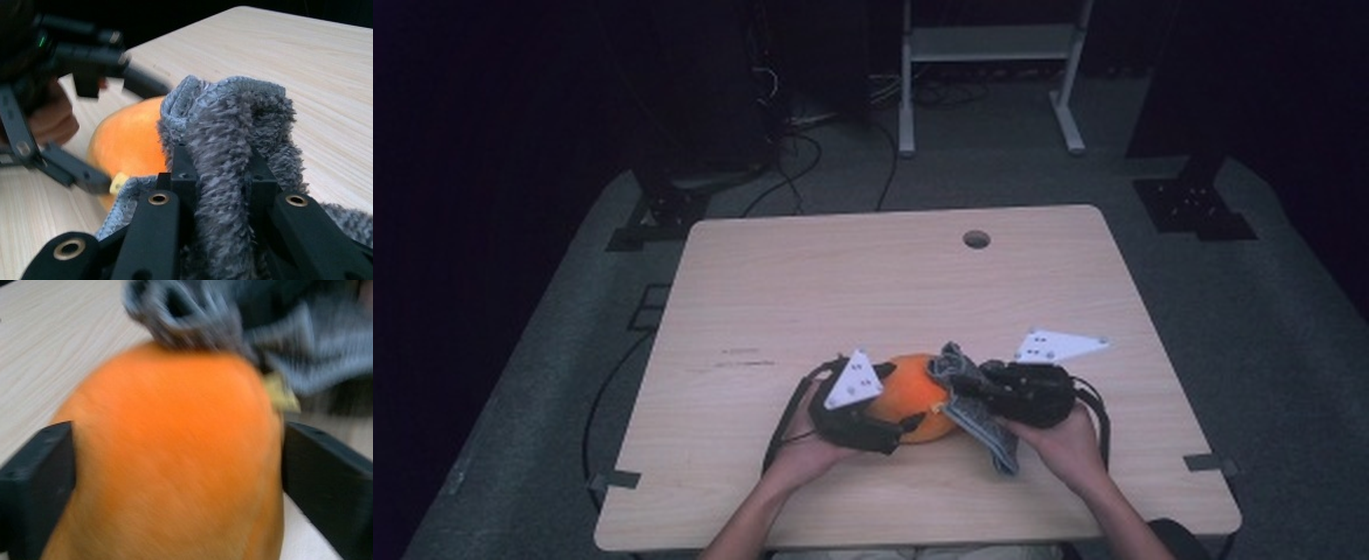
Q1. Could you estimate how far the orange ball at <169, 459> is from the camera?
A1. 0.086m

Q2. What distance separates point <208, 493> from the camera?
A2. 0.085m

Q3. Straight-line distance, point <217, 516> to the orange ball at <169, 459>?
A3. 0.021m

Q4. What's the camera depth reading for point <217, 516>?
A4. 0.085m

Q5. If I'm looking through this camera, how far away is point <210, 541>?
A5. 0.084m

